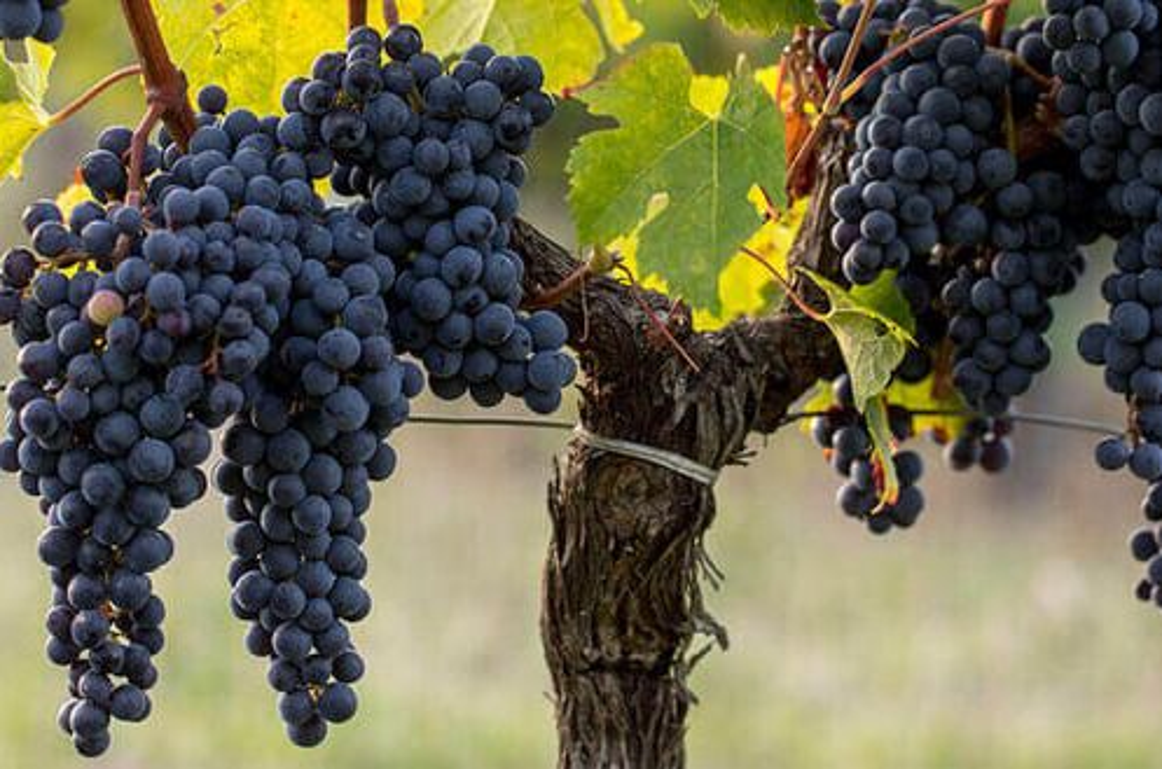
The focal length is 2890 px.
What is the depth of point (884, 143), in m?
1.11
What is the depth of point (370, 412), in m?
0.94
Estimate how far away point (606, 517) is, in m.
1.10
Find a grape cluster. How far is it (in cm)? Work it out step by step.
Pixel: (314, 482)
Endpoints: (291, 735), (347, 216)
Size in the image = √((347 - 291)² + (735 - 216)²) = 522 px
Physical size ≈ 17.0 cm
Distance = focal length · physical size / size in the image = 2890 · 17.0 / 522 = 94.1 cm
